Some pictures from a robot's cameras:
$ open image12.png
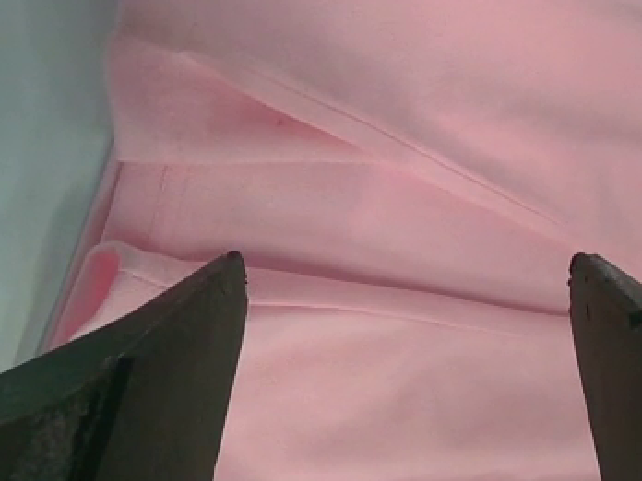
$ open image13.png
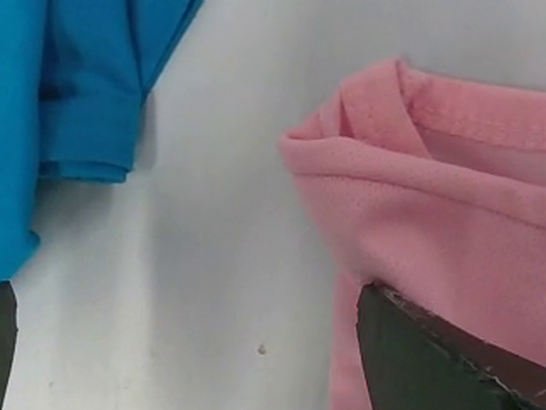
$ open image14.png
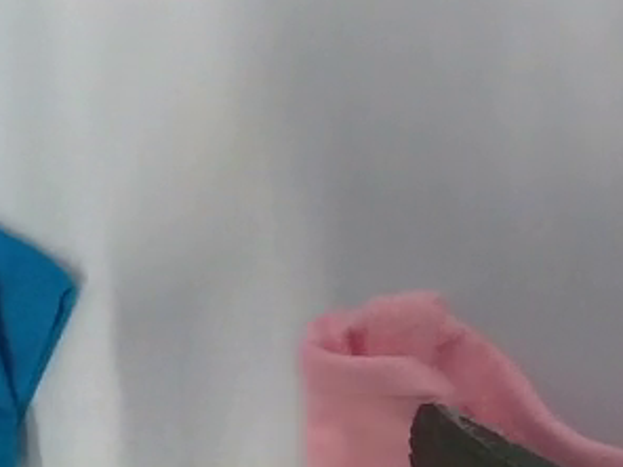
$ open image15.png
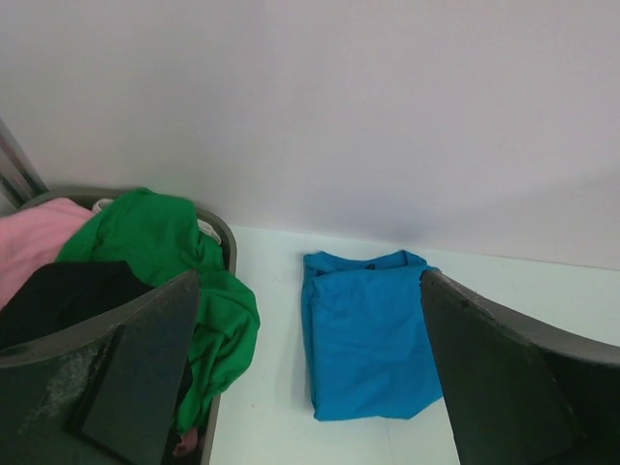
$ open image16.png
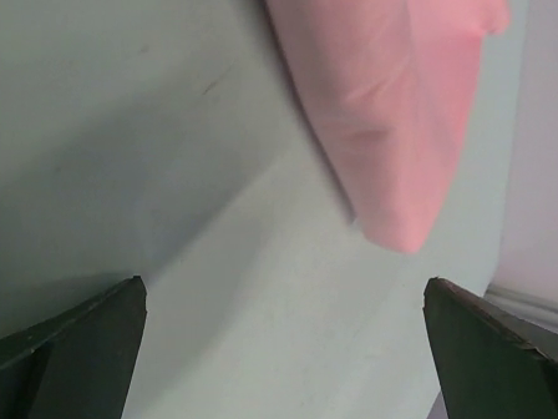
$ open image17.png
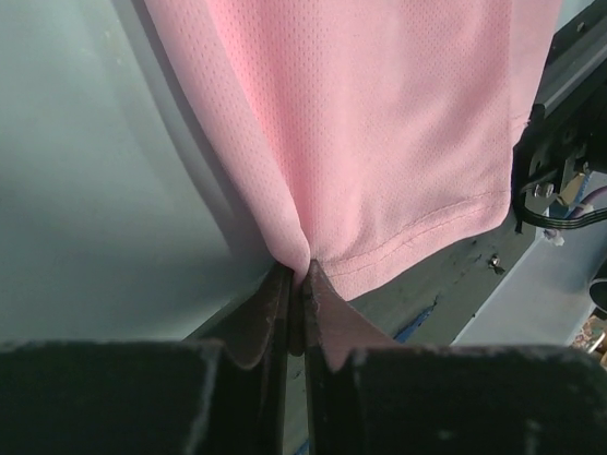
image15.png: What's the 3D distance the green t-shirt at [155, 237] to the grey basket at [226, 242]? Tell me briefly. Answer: Roughly 3.4 inches in a straight line.
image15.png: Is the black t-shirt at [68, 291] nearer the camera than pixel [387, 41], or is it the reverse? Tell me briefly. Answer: It looks like pixel [387, 41] is nearer.
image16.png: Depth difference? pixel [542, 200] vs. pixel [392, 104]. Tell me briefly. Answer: I'd say 17.7 inches.
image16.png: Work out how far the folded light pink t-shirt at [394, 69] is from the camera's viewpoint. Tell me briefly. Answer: It's about 6.8 inches away.
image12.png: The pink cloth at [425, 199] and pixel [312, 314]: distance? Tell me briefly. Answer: Approximately 2.0 inches.
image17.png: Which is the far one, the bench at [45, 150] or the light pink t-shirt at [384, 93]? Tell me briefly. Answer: The light pink t-shirt is the more distant one.
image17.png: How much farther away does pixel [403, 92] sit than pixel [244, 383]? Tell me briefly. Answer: 4.4 inches more distance.
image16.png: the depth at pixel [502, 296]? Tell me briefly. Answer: Pixel [502, 296] sits about 29.3 inches away.
